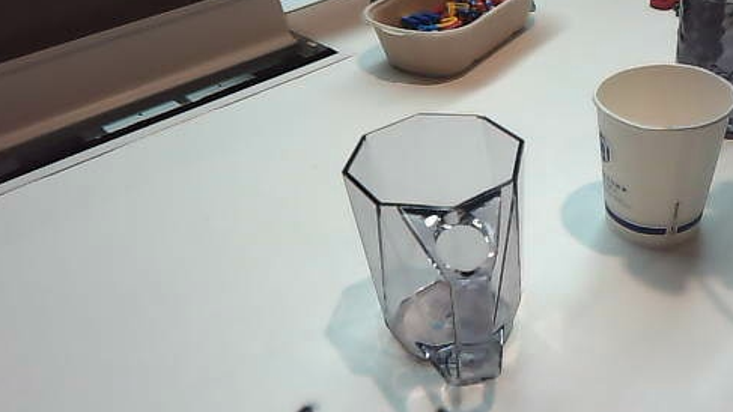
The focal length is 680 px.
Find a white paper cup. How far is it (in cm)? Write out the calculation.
Position in the image: (661, 115)
Edges: (624, 234), (676, 65)
Apparent size = √((676 - 624)² + (234 - 65)²) = 177 px
True size ≈ 10.1 cm
Depth = focal length · true size / apparent size = 680 · 10.1 / 177 = 38.8 cm
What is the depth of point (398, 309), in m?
0.313
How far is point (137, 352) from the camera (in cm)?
35.3
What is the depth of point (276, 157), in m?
0.505
